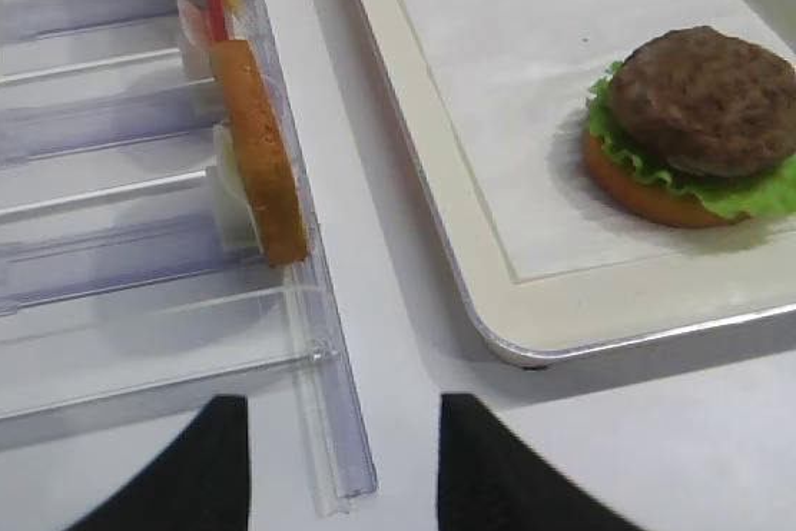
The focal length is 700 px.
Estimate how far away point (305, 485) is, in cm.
27.9
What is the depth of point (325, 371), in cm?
30.8
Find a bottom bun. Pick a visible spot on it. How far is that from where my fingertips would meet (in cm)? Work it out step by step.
Where the fingertips would meet: at (345, 443), depth ≈ 12.1 cm
Bottom bun: at (650, 203), depth ≈ 33.2 cm
Ahead = object depth - fingertip depth = 33.2 - 12.1 = 21.1 cm
Right of the fingertips ≈ 14.5 cm
Down from the fingertips ≈ -6.5 cm
Total distance = √(ahead² + right² + down²) = √(21.1² + 14.5² + (-6.5)²) = 26.4 cm
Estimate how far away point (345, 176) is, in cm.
37.1
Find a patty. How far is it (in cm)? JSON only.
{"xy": [699, 93], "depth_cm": 32.9}
